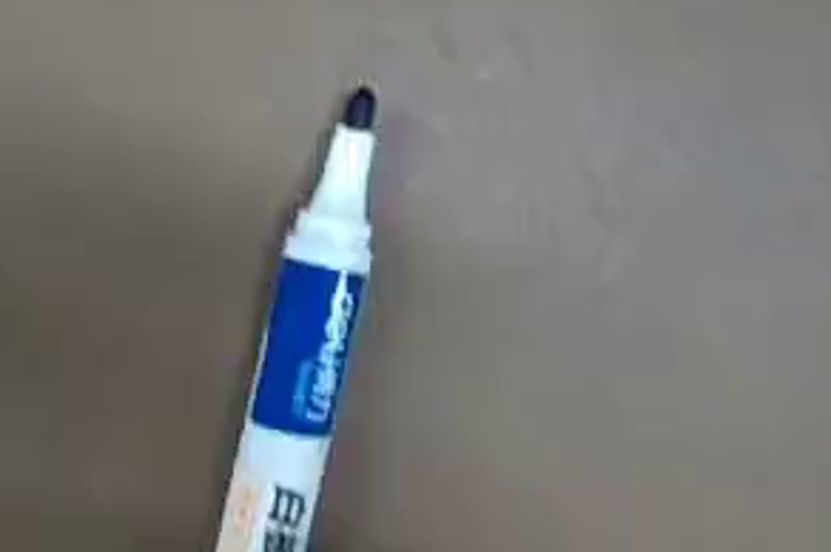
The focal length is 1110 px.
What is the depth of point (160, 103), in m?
0.189
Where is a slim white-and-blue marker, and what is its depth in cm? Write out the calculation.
Location: (266, 499)
Opposite edges: (235, 467), (324, 487)
Size in the image = sqrt((324 - 235)^2 + (487 - 467)^2) = 91 px
Real size: about 1.5 cm
Depth = focal length * real size / size in the image = 1110 * 1.5 / 91 = 18.3 cm
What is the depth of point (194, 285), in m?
0.192
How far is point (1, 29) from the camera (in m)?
0.187
